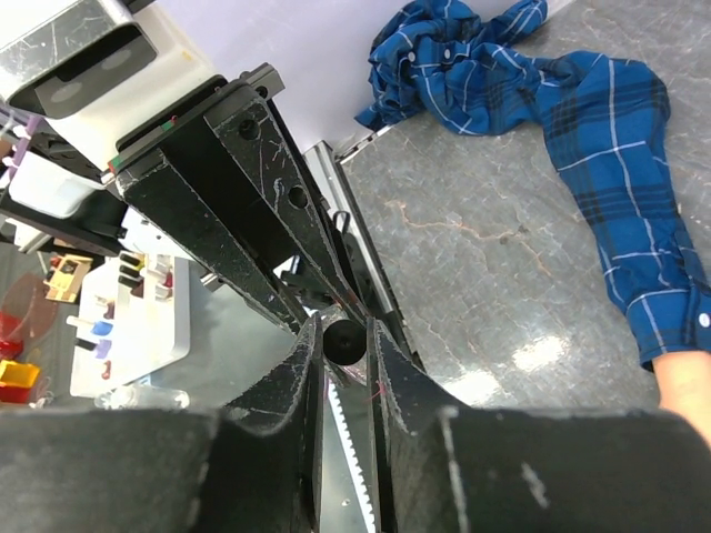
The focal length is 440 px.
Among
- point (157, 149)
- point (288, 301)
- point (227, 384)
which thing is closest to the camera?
point (157, 149)

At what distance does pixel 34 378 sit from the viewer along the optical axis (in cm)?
249.2

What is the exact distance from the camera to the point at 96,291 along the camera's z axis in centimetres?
88.2

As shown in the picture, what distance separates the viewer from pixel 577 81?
1.625 ft

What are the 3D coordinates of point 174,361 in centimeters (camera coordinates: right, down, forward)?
(-31.3, 16.5, 76.0)

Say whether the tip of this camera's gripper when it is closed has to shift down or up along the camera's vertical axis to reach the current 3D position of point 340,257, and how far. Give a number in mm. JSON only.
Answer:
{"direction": "up", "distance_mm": 26}

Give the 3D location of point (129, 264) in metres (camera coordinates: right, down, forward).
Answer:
(-0.432, -0.005, 0.834)

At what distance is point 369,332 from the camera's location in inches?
5.04

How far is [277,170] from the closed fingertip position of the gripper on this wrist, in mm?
68

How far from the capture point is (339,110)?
748 millimetres

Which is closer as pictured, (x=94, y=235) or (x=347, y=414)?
(x=94, y=235)

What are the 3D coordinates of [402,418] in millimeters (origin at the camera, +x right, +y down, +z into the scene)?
(8, 24, 69)

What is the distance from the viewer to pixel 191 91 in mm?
164

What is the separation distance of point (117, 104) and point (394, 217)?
0.51 meters

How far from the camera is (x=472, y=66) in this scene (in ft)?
1.95

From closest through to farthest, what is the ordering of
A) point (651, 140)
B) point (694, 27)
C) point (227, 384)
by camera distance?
1. point (651, 140)
2. point (694, 27)
3. point (227, 384)

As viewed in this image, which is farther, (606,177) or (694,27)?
(694,27)

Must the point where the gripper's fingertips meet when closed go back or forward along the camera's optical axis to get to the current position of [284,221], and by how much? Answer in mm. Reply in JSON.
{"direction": "forward", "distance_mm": 29}

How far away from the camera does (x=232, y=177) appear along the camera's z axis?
183 millimetres

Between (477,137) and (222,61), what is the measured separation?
1.247 feet

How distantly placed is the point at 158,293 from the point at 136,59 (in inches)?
27.70

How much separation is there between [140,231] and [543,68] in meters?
0.52

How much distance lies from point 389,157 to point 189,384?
0.50 m

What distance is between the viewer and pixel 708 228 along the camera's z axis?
43.9 cm

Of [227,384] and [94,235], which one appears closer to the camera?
[94,235]

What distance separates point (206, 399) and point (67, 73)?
0.65 m

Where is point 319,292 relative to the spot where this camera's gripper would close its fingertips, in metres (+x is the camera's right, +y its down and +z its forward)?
(-0.036, 0.008, 0.342)
